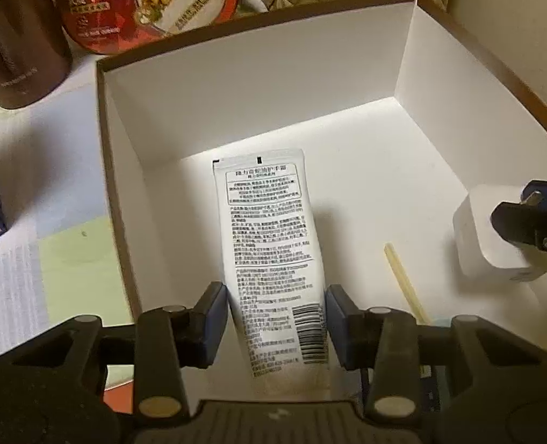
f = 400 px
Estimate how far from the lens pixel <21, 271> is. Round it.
approximately 27 cm
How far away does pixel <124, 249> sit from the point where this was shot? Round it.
approximately 16 cm
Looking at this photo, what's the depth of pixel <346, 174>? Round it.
approximately 31 cm
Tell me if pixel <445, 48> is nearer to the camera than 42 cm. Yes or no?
yes
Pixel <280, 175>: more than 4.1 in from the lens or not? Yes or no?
yes
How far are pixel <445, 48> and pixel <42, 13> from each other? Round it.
approximately 38 cm
